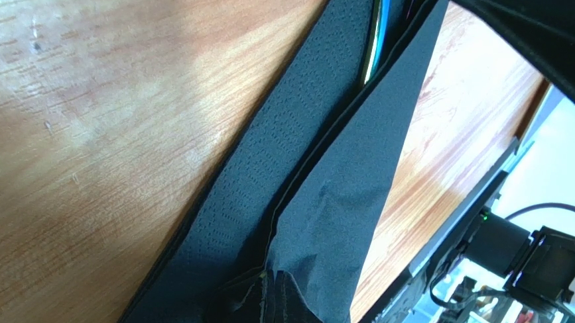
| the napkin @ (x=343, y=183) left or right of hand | right |
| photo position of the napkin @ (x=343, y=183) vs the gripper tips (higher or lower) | higher |
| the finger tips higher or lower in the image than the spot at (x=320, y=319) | higher |
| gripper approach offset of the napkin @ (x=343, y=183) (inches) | 1.1 |
